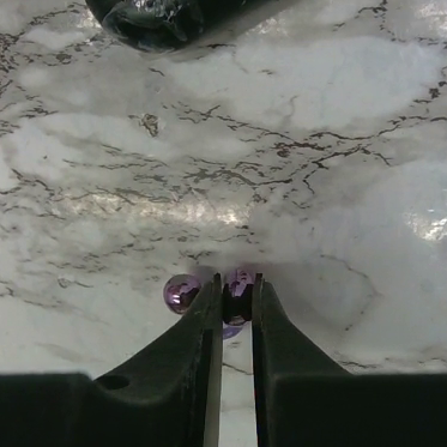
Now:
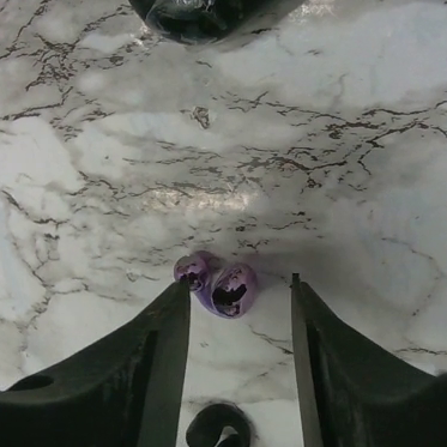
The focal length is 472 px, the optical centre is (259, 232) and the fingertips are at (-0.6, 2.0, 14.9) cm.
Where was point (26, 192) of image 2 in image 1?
out of view
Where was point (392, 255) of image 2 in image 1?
[329, 272]
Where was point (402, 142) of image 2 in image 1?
[345, 165]
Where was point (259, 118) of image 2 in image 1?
[209, 130]
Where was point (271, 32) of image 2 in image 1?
[227, 48]
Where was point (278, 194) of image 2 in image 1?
[223, 207]
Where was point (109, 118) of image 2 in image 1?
[51, 116]
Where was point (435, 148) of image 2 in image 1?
[376, 172]
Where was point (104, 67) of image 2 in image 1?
[50, 64]
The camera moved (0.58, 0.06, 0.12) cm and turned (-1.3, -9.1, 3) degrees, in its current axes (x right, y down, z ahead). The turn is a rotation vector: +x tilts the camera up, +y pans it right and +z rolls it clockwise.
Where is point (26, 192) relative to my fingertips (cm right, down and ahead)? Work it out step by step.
Same point in image 1: out of view, so can't triangulate
Depth by eye ≈ 18.1 cm
Right of the camera = (x − centre x) × depth ÷ focal length = (26 − 259) × 18.1 ÷ 472 = -8.9 cm
Down from the camera = (y − centre y) × depth ÷ focal length = (192 − 232) × 18.1 ÷ 472 = -1.5 cm
Offset = (right, down, depth) − fingertips = (-8.9, -1.5, 18.1) − (-0.6, 2.0, 14.9) = (-8.3, -3.5, 3.2) cm
Would the fingertips close on that exact spot? no
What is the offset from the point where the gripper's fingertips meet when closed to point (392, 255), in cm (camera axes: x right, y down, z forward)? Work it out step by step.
Same point in image 1: (329, 272)
Lens distortion: small
Corrected for the turn = (329, 272) rotated by (1.3, 9.1, -3) degrees = (410, 257)
Shift in x = 410 − 392 = 18 px
Pixels from centre = 410 − 259 = 151 px
Depth = (focal length × move right − pixels from centre × move ahead) ÷ shift = (472 × 0.58 − 151 × 0.12) ÷ 18 = (273.76 − 18.12) ÷ 18 = 255.64 ÷ 18 = 14.2 cm
Right of the camera = (x − centre x) × depth ÷ focal length = (392 − 259) × 14.2 ÷ 472 = 4.0 cm
Down from the camera = (y − centre y) × depth ÷ focal length = (255 − 232) × 14.2 ÷ 472 = 0.7 cm
Offset = (right, down, depth) − fingertips = (4.0, 0.7, 14.2) − (-0.6, 2.0, 14.9) = (4.6, -1.3, -0.7) cm
Would the fingertips close on that exact spot? maybe
